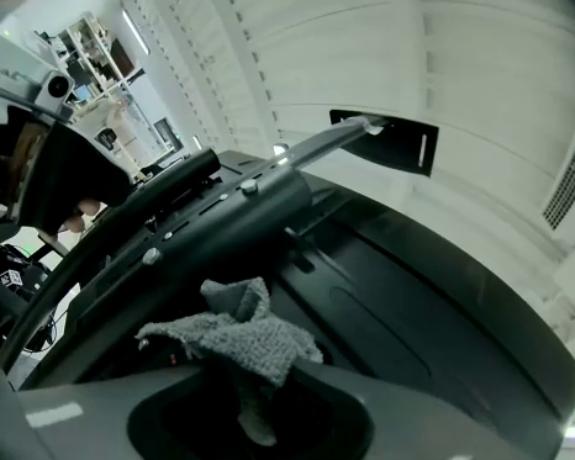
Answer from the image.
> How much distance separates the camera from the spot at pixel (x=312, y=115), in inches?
72.4 in
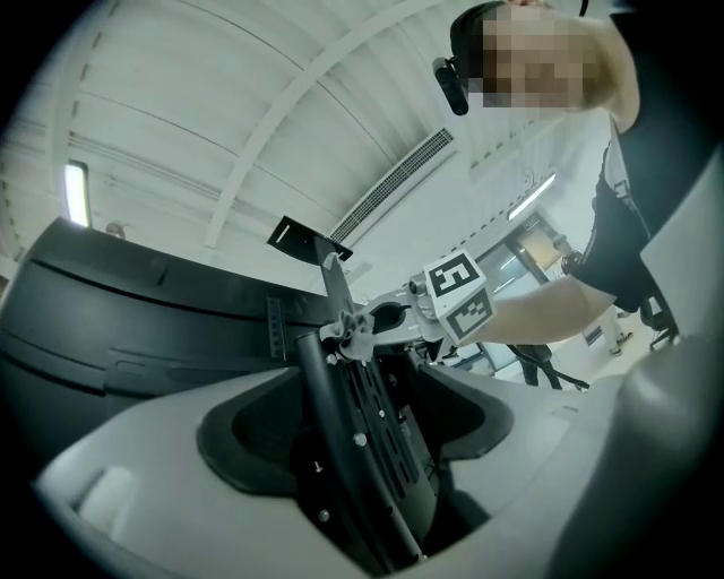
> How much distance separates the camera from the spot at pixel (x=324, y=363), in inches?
7.1 in
